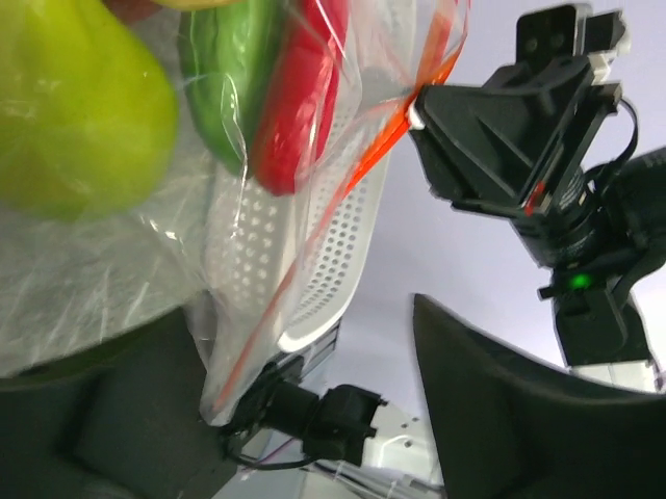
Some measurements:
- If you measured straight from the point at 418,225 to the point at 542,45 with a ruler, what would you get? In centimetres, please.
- 48.4 centimetres
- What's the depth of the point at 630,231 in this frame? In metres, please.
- 0.272 metres
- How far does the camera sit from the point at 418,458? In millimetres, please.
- 450 millimetres
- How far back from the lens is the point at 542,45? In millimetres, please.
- 273 millimetres
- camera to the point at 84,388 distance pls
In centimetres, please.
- 6.9 centimetres
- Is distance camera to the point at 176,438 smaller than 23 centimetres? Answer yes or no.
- yes
